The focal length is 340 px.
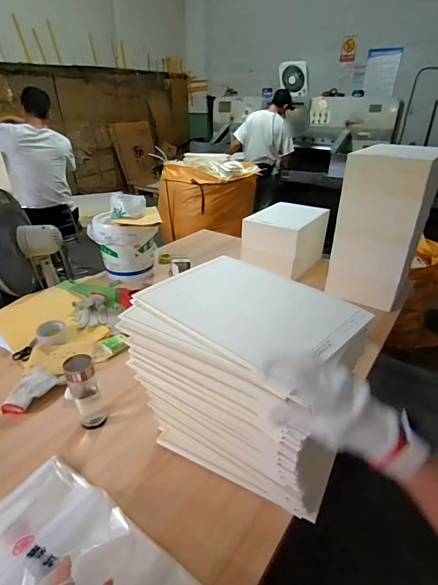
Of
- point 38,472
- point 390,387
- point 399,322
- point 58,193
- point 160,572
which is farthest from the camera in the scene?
point 58,193

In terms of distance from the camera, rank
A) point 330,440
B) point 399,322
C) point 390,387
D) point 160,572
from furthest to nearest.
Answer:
point 399,322
point 390,387
point 160,572
point 330,440

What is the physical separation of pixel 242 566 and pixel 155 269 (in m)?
1.25

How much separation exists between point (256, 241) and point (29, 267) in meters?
0.96

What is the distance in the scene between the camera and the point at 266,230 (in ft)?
4.74

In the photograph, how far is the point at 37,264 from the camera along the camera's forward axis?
1468mm

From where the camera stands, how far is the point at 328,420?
1.164 feet

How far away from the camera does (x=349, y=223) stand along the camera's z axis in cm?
122.4

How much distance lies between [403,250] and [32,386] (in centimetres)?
120.7

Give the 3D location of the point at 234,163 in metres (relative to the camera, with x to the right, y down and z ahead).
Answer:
(0.113, -0.919, 2.522)

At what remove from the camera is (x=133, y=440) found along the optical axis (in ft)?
2.64

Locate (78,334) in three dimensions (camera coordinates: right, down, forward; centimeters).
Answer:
(-46.9, 14.1, 114.1)

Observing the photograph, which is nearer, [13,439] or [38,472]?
[38,472]

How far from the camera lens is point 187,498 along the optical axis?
26.18 inches

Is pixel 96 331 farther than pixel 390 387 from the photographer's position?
No

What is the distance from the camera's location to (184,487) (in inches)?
26.98

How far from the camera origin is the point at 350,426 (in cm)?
35.1

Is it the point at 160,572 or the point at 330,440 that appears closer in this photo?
the point at 330,440

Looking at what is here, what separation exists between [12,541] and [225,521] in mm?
392

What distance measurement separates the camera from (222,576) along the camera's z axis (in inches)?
21.42

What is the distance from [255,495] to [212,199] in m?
2.00

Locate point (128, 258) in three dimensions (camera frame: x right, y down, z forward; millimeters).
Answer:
(-378, -140, 1443)

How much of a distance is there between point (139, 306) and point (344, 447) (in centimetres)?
43.5
